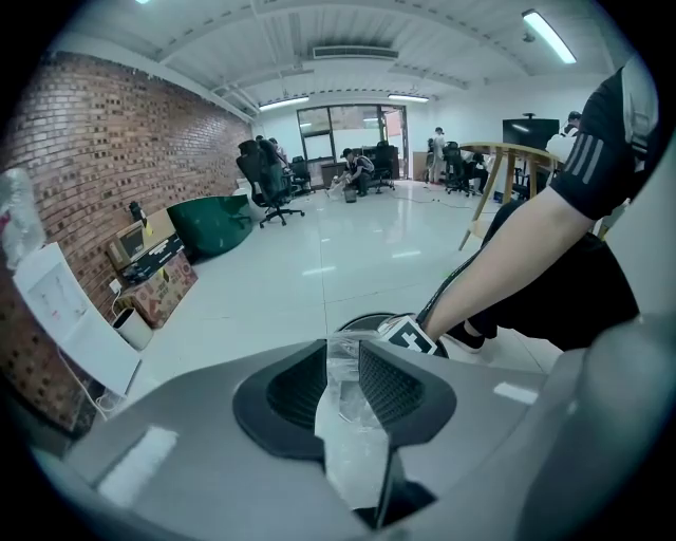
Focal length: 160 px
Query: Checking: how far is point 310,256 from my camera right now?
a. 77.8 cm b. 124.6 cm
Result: b
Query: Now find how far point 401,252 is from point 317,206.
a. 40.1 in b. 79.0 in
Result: b
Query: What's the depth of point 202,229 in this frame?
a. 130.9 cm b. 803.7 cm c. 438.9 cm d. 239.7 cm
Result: a
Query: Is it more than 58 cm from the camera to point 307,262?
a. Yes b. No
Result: a
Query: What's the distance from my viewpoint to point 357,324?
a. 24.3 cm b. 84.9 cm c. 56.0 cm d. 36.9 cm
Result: d
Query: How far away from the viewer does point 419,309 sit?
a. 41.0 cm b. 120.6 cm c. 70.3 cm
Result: c
